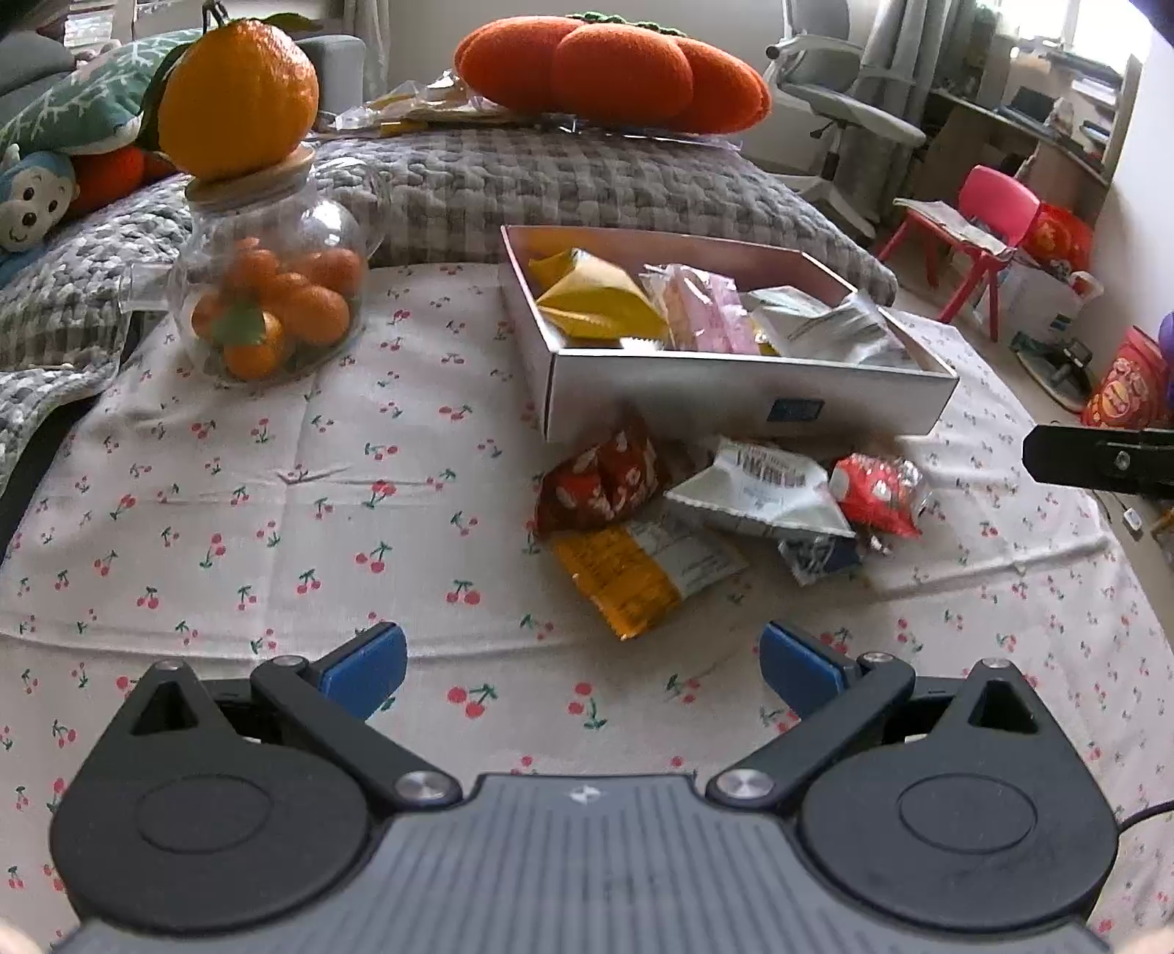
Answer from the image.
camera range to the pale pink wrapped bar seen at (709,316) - 26.0 centimeters
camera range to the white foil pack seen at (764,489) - 22.0 centimeters
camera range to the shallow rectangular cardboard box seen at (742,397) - 24.2 centimeters
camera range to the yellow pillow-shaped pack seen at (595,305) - 27.1 centimeters
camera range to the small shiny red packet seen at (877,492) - 21.7 centimeters
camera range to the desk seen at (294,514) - 22.9 centimeters
